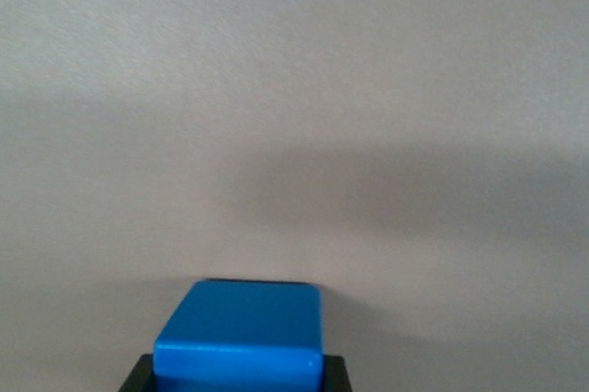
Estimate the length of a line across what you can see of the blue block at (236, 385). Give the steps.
Physical span ≈ 4.8 cm
Edge pixels: (156, 382), (319, 389)
Apparent span = √((319 − 156)² + (389 − 382)²) = 163 px
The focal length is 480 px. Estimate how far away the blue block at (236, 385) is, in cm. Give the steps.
Distance from the camera = focal length × physical span ÷ apparent span = 480 × 4.8 ÷ 163 = 14.1 cm
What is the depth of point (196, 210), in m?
0.180
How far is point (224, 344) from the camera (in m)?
0.139
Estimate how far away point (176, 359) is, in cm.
13.8
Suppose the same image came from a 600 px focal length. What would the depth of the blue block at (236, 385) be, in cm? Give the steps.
Distance from the camera = focal length × physical span ÷ apparent span = 600 × 4.8 ÷ 163 = 17.7 cm
